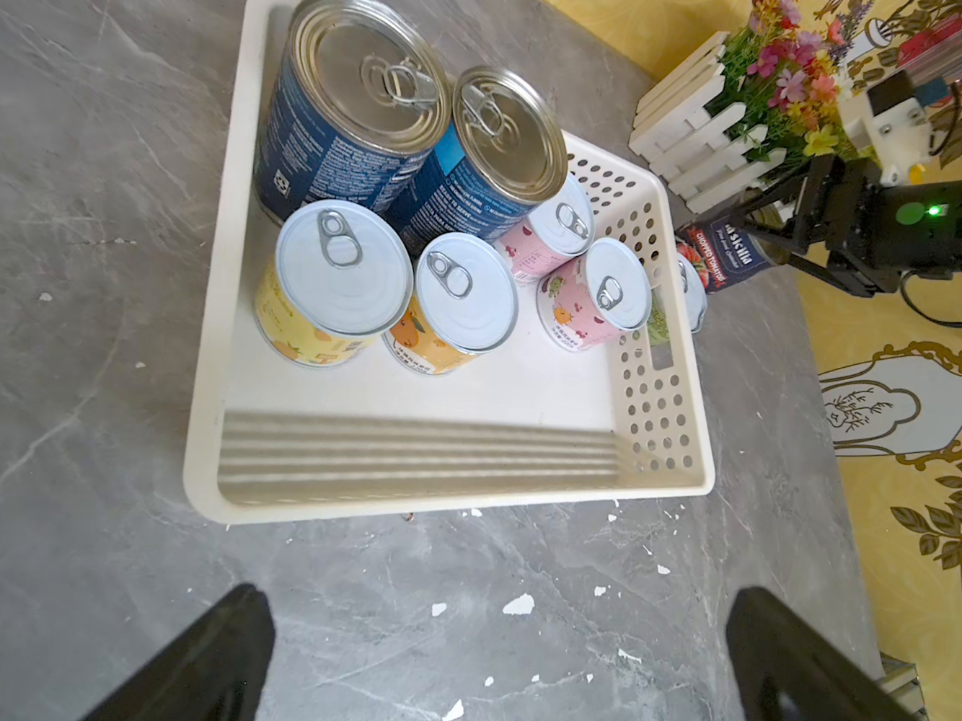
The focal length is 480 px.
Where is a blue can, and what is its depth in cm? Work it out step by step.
Pixel: (360, 95)
Edges: (271, 96), (437, 140)
Span in the image = √((437 − 271)² + (140 − 96)²) = 172 px
True span ≈ 8.4 cm
Distance = focal length × true span ÷ span in the image = 480 × 8.4 ÷ 172 = 23.4 cm
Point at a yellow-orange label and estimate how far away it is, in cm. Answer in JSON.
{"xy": [308, 344], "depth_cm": 26.7}
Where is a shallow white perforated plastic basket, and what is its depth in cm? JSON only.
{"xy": [543, 426], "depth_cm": 38.9}
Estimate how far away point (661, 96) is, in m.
0.567
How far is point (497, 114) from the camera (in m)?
0.292
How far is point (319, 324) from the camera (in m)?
0.247
